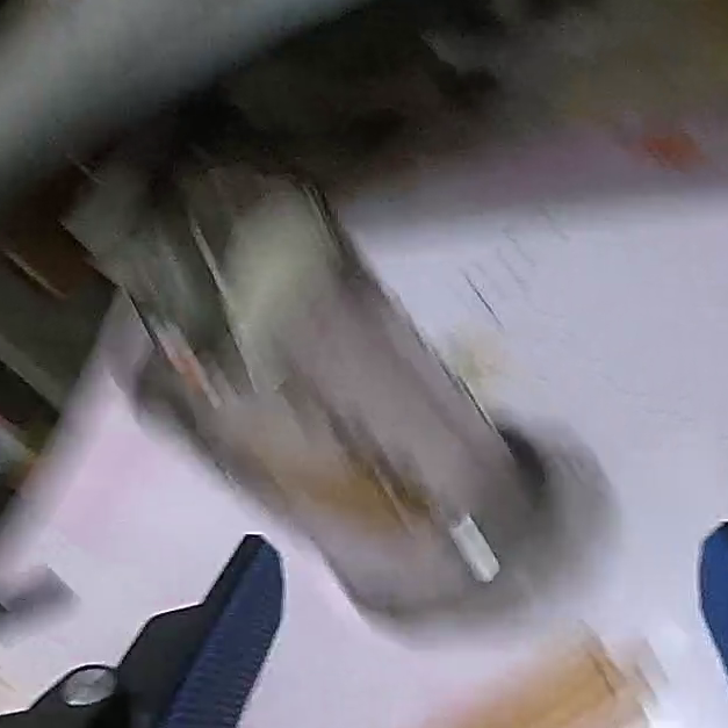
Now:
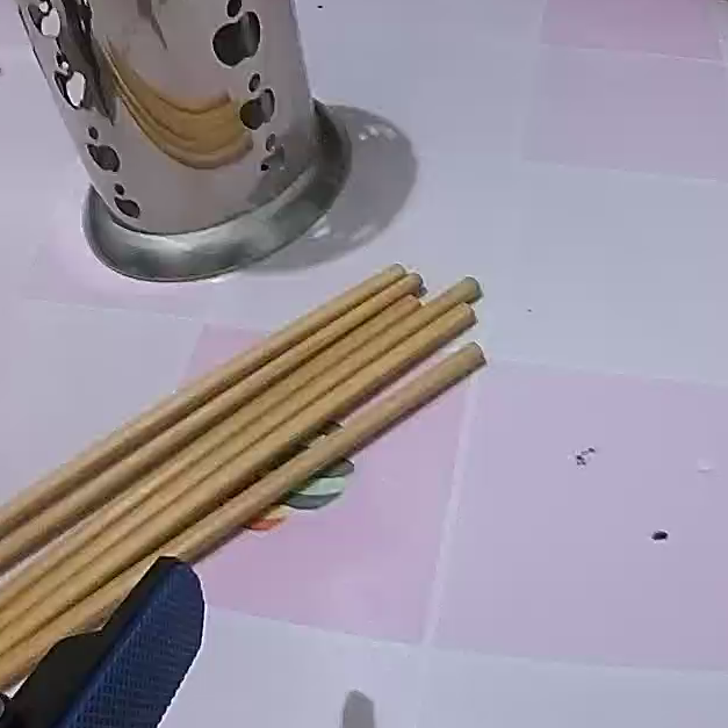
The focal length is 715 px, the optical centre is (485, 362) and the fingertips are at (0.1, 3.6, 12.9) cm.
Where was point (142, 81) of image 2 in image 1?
[296, 467]
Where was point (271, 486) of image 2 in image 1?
out of view
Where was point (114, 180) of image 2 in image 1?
[318, 546]
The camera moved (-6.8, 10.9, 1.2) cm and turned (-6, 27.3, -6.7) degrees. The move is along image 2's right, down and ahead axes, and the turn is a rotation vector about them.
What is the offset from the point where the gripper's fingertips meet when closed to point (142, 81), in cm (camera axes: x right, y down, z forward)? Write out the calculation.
In image 1: (296, 467)
Lens distortion: too large to triangulate
Depth by eye ≈ 19.5 cm
Right of the camera ≈ -10.9 cm
Down from the camera ≈ -8.9 cm
Offset = (right, down, depth) - fingertips = (-10.9, -8.9, 19.5) - (0.1, 3.6, 12.9) = (-11.0, -12.5, 6.6) cm
Between the fingers? no
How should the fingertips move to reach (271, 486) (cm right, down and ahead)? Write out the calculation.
In image 1: out of view, so can't triangulate
Depth by eye ≈ 20.4 cm
Right of the camera ≈ -6.4 cm
Down from the camera ≈ 3.7 cm
Offset = (right, down, depth) - fingertips = (-6.4, 3.7, 20.4) - (0.1, 3.6, 12.9) = (-6.5, 0.1, 7.5) cm
Between the fingers? no
